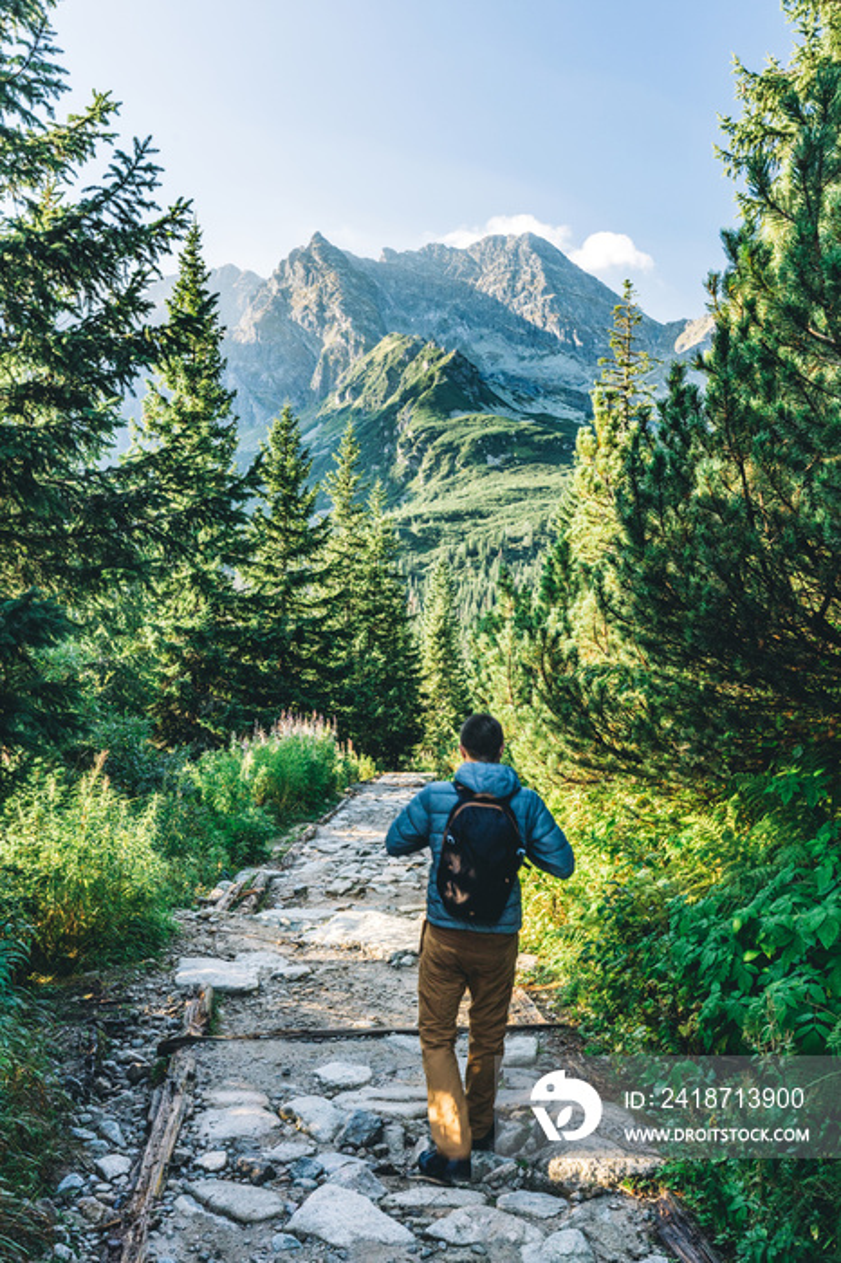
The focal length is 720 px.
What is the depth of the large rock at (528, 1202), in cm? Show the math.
Opposite edges: (496, 1199), (566, 1209)
Actual span: about 31.9 cm
Span in pixels = sqrt((566 - 496)^2 + (1209 - 1199)^2) = 71 px
Depth = focal length * actual span / span in pixels = 720 * 31.9 / 71 = 323.5 cm
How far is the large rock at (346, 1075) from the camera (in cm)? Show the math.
Opposite edges: (313, 1074), (372, 1074)
Actual span: about 36.2 cm
Span in pixels = 372 - 313 = 59 px
Depth = focal length * actual span / span in pixels = 720 * 36.2 / 59 = 441.8 cm
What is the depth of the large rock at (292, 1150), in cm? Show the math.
Opposite edges: (266, 1159), (311, 1142)
Actual span: about 24.1 cm
Span in pixels = sqrt((311 - 266)^2 + (1159 - 1142)^2) = 48 px
Depth = focal length * actual span / span in pixels = 720 * 24.1 / 48 = 361.5 cm
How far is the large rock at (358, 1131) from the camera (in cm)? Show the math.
Opposite edges: (335, 1137), (381, 1137)
Actual span: about 23.8 cm
Span in pixels = 381 - 335 = 46 px
Depth = focal length * actual span / span in pixels = 720 * 23.8 / 46 = 372.5 cm
